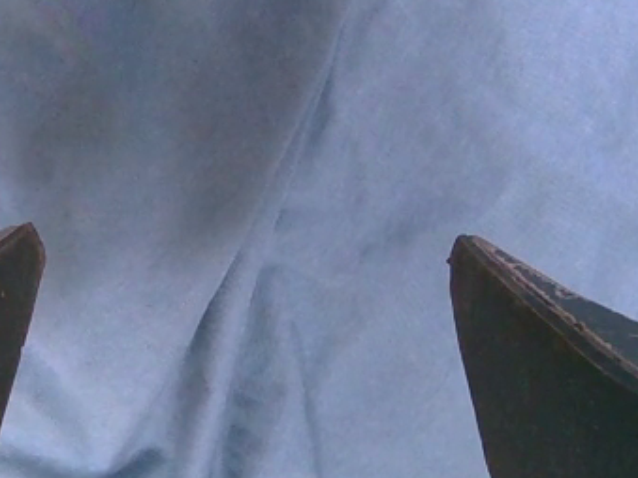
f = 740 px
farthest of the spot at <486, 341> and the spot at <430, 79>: The spot at <430, 79>.
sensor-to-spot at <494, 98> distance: 231 millimetres.
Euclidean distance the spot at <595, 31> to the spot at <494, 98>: 39 millimetres.
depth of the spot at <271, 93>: 210 millimetres.
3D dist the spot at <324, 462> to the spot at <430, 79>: 131 millimetres.
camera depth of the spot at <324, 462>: 257 millimetres.
